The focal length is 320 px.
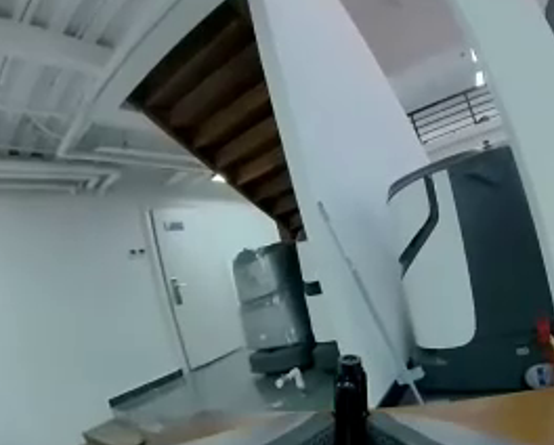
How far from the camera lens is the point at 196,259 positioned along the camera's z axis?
12.990ft

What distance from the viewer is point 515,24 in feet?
2.014

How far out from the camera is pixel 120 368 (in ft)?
9.713

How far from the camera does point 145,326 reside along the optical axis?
3291mm

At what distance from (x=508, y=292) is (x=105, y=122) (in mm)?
2874

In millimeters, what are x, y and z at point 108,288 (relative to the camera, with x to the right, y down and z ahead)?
(-1741, 638, 3153)

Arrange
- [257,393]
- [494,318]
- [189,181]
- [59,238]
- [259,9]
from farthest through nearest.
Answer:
[189,181] > [59,238] > [257,393] > [259,9] > [494,318]

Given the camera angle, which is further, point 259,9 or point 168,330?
point 168,330

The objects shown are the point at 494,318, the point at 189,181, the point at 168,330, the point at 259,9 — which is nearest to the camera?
the point at 494,318

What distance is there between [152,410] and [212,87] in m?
2.626

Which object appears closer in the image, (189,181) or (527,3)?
(527,3)

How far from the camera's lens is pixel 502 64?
0.650 metres

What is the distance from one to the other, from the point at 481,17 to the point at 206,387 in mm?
3153

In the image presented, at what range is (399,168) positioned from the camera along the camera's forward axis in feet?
7.081

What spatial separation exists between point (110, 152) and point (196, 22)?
1.559 meters

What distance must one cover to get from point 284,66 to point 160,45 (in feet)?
3.100

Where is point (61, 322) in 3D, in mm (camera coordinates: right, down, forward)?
(-2043, 871, 2741)

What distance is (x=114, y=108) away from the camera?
230.5cm

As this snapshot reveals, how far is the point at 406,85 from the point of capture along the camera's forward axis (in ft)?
14.825

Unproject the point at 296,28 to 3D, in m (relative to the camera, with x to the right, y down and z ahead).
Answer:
(0.069, -1.050, 1.604)

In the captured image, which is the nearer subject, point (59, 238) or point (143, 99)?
point (143, 99)

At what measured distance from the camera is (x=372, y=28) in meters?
4.144

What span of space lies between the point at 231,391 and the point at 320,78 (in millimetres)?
2346
